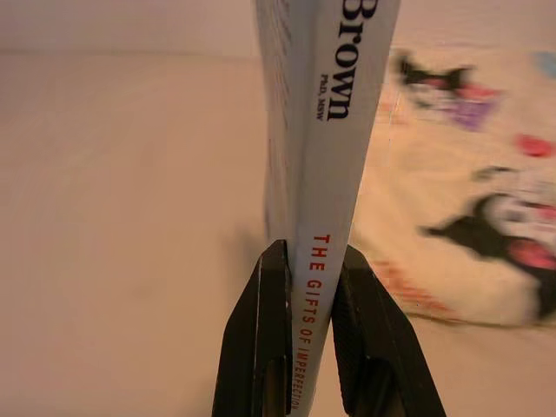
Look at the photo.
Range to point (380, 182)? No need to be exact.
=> 0.50 m
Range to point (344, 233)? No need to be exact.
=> 0.07 m
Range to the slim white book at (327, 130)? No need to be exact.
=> 0.06 m
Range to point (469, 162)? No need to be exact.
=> 0.55 m
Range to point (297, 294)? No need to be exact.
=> 0.08 m
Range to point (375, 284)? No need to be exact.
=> 0.08 m
